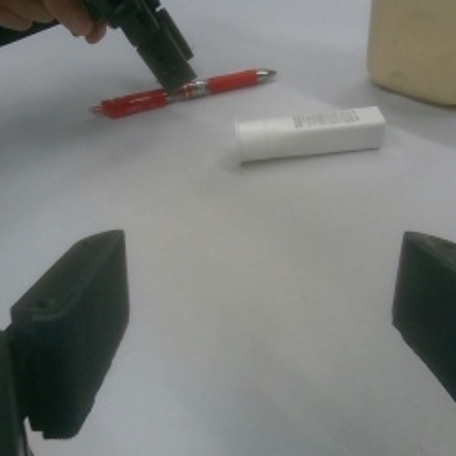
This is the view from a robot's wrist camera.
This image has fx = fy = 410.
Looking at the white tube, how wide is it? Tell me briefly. About 2.3 cm across.
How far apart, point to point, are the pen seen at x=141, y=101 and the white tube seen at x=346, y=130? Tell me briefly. Close to 16.0 cm.
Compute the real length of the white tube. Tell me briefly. Around 8.6 cm long.
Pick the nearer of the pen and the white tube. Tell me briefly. The white tube.
